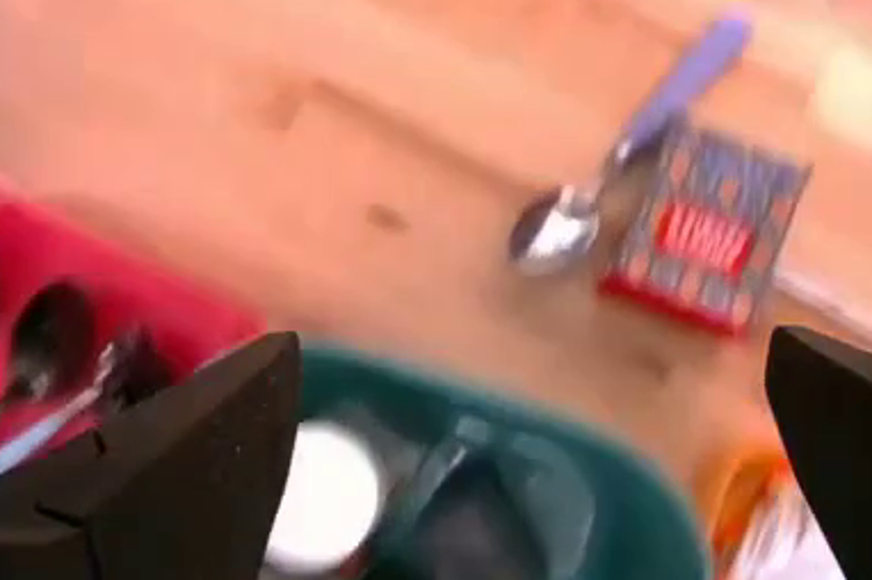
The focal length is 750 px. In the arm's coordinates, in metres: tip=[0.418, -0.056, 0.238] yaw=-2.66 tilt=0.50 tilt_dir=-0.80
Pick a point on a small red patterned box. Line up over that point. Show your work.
Small red patterned box: at (701, 231)
Going straight down, the gripper lands at: (586, 348)
Gap right in the image ≈ 0.048 m
Gap up in the image ≈ 0.049 m
Image right, in the arm's axes = (cos(yaw), sin(yaw)) = (cos(-2.66), sin(-2.66)) = (-0.886, -0.463)
Image up, in the arm's axes = (-sin(yaw), cos(yaw)) = (0.463, -0.886)
Move = gap right * image right + gap up * image up = 0.048 * (-0.886, -0.463) + 0.049 * (0.463, -0.886) = (-0.020, -0.066) m
Target = tip + move = (0.418, -0.056) + (-0.020, -0.066) = (0.398, -0.122) m
Length of the move = sqrt((-0.020)^2 + (-0.066)^2) = 0.069 m
Lined up before the move (within 0.02 m)? 0.069 >= 0.02, so no
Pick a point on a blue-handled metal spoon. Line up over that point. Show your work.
Blue-handled metal spoon: at (688, 76)
Going straight down, the gripper lands at: (586, 348)
Gap right in the image ≈ 0.049 m
Gap up in the image ≈ 0.129 m
Image right, in the arm's axes = (cos(yaw), sin(yaw)) = (cos(-2.66), sin(-2.66)) = (-0.886, -0.463)
Image up, in the arm's axes = (-sin(yaw), cos(yaw)) = (0.463, -0.886)
Move = gap right * image right + gap up * image up = 0.049 * (-0.886, -0.463) + 0.129 * (0.463, -0.886) = (0.016, -0.137) m
Target = tip + move = (0.418, -0.056) + (0.016, -0.137) = (0.434, -0.193) m
Length of the move = sqrt(0.016^2 + (-0.137)^2) = 0.138 m
Lined up before the move (within 0.02 m)? 0.138 >= 0.02, so no
